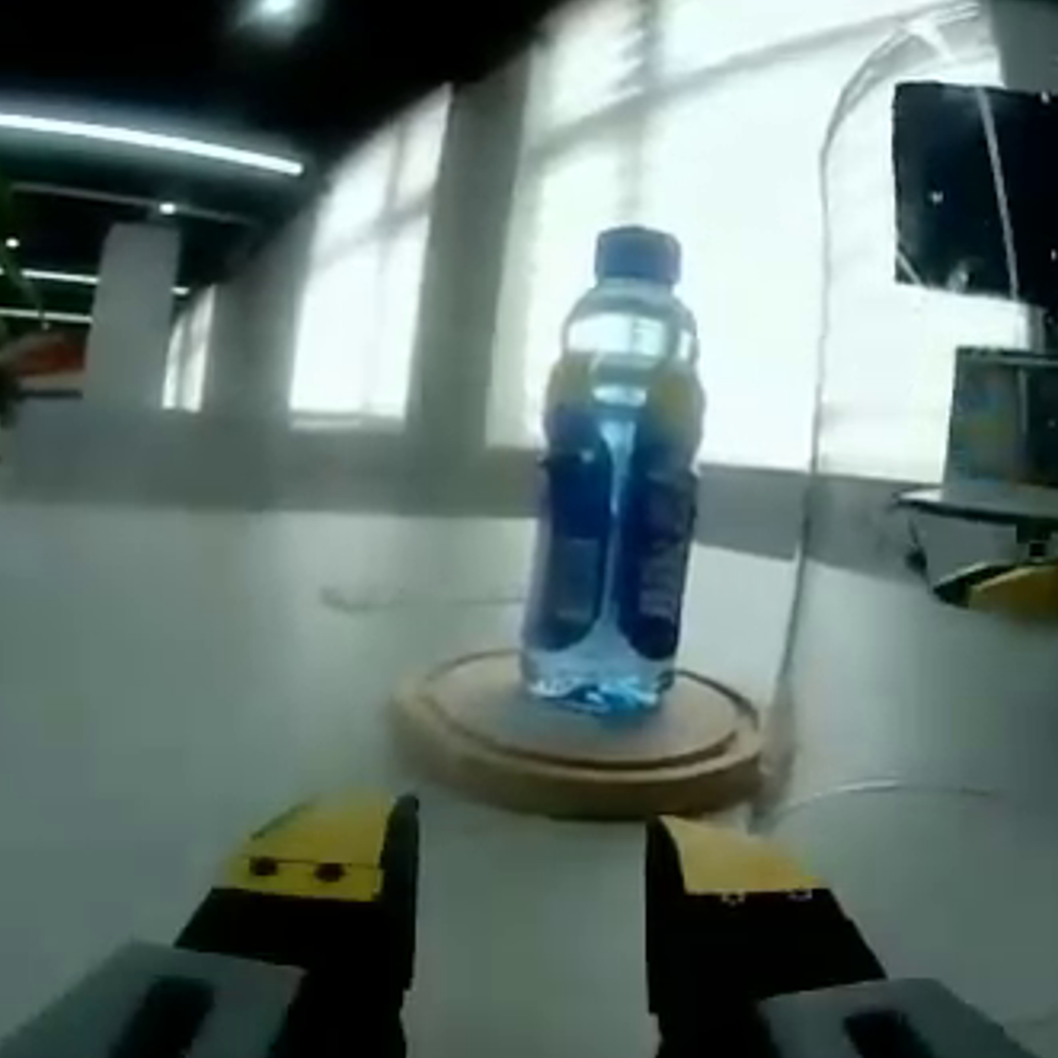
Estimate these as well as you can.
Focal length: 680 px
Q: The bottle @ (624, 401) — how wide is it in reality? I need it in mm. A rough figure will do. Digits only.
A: 65
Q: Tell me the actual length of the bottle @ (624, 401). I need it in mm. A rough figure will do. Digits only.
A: 205
